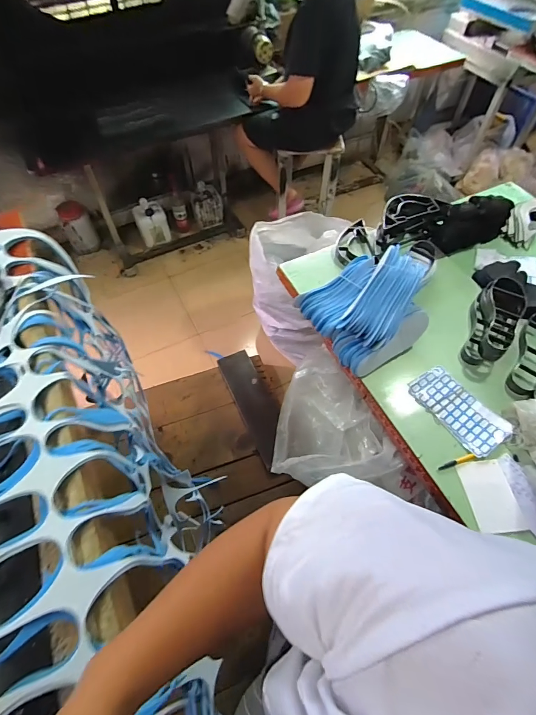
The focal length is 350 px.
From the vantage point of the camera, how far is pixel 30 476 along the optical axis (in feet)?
1.572

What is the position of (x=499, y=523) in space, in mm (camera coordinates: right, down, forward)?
(494, 355, 746)

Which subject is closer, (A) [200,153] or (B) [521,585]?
(B) [521,585]

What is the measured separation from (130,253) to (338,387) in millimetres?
1846

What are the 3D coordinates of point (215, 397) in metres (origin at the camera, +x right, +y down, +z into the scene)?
(-0.237, 0.182, 1.577)

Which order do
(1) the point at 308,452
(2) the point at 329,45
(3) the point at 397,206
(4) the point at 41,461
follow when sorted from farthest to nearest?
(2) the point at 329,45, (3) the point at 397,206, (1) the point at 308,452, (4) the point at 41,461

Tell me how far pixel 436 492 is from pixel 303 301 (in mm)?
587

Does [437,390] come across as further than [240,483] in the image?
No

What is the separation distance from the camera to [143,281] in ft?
7.169

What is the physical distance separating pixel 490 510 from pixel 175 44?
248.6cm

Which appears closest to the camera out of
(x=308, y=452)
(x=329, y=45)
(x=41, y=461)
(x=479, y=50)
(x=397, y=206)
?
(x=41, y=461)

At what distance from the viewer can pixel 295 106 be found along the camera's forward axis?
145.8 cm

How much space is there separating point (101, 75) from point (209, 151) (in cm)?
64.9

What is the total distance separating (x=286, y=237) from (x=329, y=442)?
0.912 metres

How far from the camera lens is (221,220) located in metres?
2.360

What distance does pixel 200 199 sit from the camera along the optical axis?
2.207 meters

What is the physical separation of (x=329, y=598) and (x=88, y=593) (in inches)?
13.72

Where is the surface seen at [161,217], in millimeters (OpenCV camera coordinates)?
(-653, -853, 2166)

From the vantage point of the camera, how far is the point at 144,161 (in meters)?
1.975

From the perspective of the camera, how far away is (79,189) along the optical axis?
2.180 meters

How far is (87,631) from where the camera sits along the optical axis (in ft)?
1.279

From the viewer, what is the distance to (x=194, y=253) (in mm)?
2318

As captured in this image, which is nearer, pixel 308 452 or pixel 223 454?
pixel 308 452
